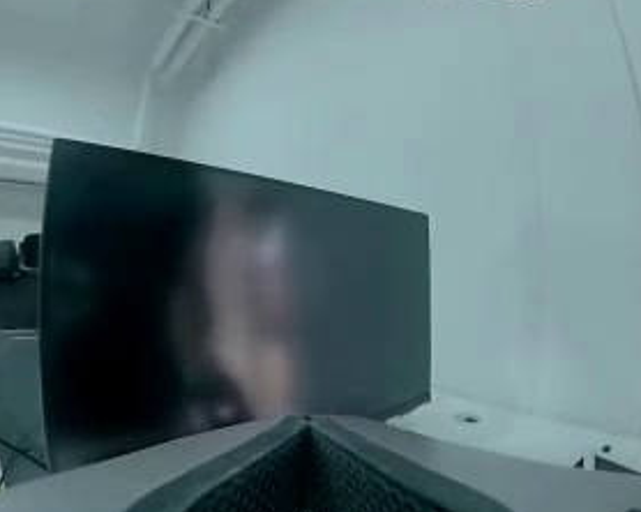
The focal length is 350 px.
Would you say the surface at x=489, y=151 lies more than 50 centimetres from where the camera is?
Yes
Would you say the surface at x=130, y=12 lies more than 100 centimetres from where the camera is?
Yes
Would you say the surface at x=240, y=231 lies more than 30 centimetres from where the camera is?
Yes
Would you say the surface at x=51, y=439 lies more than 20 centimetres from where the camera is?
Yes
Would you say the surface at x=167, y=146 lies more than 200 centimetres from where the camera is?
Yes
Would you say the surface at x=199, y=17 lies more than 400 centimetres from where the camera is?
No
